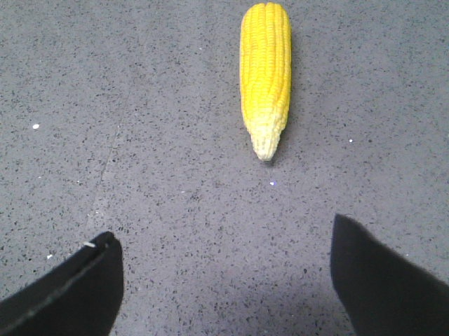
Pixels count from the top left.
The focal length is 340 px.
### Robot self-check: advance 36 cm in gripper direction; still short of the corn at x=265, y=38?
No

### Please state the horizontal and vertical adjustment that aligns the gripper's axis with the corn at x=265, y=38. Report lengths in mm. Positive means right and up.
(36, 64)

